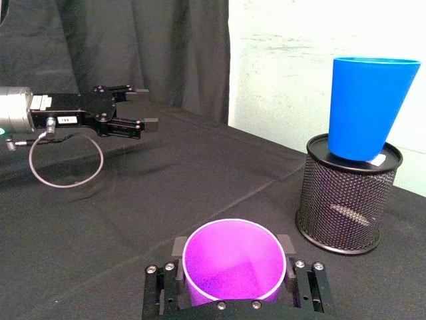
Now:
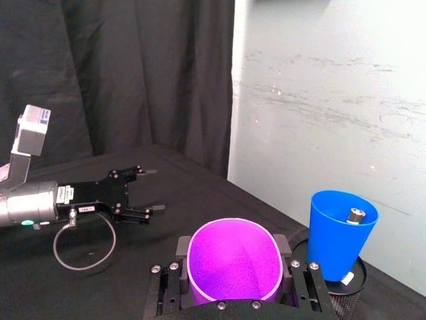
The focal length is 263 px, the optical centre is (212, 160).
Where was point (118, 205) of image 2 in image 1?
[104, 114]
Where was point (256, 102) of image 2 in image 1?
[255, 54]
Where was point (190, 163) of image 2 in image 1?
[186, 113]
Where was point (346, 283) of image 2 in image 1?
[375, 164]
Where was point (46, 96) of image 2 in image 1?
[27, 38]
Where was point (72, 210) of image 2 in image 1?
[50, 118]
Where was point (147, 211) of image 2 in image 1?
[138, 122]
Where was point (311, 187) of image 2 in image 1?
hidden
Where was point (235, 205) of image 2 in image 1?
[237, 143]
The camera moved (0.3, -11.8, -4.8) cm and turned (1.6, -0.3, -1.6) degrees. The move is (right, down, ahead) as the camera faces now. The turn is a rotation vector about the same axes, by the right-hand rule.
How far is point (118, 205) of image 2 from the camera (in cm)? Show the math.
Same point in image 1: (104, 114)
Lens distortion: small
With the camera's turn undone = (104, 114) rotated by (-1.6, 0.3, 1.6) degrees = (107, 119)
Shift in y = 119 - 205 = -86 px
Pixels from centre = 119 - 160 = -41 px
Depth = (focal length * move down - pixels from centre * move ahead) / shift = (263 * (-11.8) - (-41) * (-4.8)) / (-86) = (-3103.4 - 196.8) / (-86) = -3300.2 / (-86) = 38.4 cm
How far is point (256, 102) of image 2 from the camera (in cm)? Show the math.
Same point in image 1: (255, 54)
Lens distortion: small
With the camera's turn undone = (255, 54) rotated by (-1.6, 0.3, 1.6) degrees = (259, 64)
Shift in y = 64 - 102 = -38 px
Pixels from centre = 64 - 160 = -96 px
Depth = (focal length * move down - pixels from centre * move ahead) / shift = (263 * (-11.8) - (-96) * (-4.8)) / (-38) = (-3103.4 - 460.8) / (-38) = -3564.2 / (-38) = 93.8 cm
